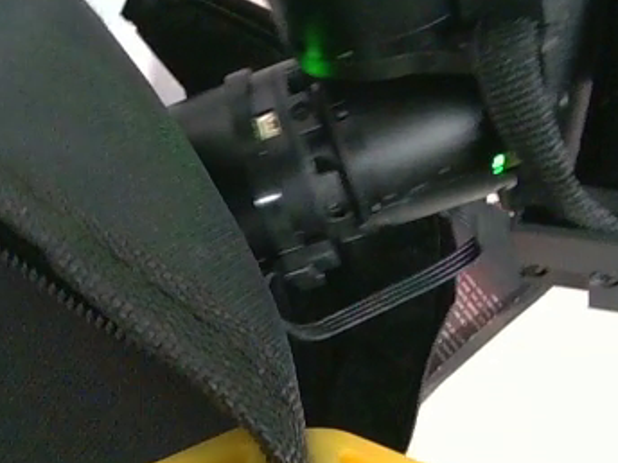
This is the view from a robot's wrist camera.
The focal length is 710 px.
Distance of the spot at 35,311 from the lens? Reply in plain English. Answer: Around 26.8 centimeters.
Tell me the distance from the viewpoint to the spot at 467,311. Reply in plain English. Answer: Somewhere near 45.2 centimeters.
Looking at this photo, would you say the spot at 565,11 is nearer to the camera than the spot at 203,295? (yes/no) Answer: No
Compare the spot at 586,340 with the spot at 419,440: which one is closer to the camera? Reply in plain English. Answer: The spot at 419,440 is closer to the camera.
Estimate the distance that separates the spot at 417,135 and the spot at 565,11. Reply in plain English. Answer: My estimate is 4.4 centimeters.
